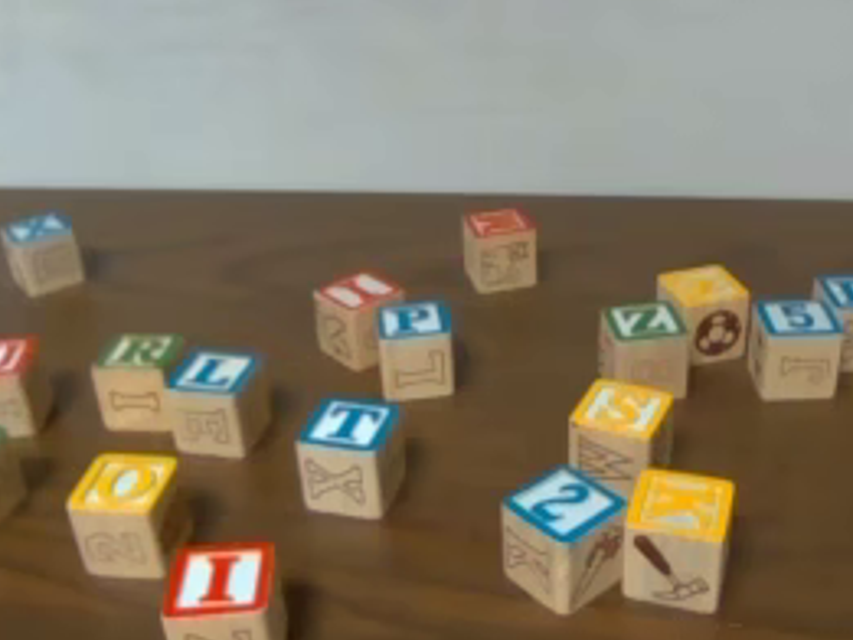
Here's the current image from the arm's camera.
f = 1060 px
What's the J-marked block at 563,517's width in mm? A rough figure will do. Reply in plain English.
The J-marked block at 563,517 is roughly 36 millimetres across.
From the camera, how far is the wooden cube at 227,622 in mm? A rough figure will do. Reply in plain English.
In camera coordinates, the wooden cube at 227,622 has a depth of 297 millimetres.
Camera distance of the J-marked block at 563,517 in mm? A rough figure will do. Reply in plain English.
The camera sees the J-marked block at 563,517 at a depth of 323 millimetres.
